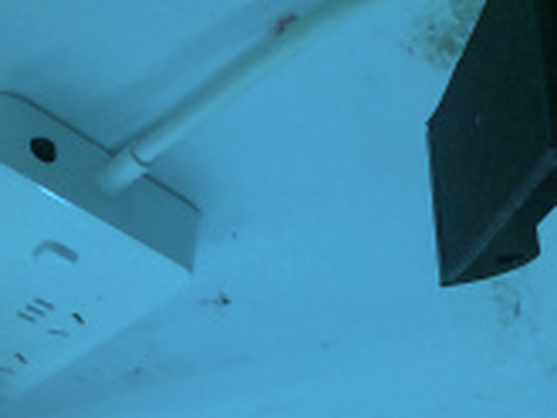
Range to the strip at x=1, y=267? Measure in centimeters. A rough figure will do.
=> 25
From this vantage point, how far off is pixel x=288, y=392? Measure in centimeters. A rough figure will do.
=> 37
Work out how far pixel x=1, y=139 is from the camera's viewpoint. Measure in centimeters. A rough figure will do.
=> 21
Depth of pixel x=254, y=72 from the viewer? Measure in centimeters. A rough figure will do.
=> 21
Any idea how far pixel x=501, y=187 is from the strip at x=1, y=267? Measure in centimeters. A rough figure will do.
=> 20
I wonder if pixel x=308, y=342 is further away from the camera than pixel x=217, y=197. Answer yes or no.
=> Yes
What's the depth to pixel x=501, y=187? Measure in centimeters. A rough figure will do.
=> 8
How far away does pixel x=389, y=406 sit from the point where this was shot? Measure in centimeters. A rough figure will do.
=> 38
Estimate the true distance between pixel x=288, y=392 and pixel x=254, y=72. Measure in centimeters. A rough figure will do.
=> 21
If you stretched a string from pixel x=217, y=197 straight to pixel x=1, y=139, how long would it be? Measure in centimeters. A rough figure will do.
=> 8
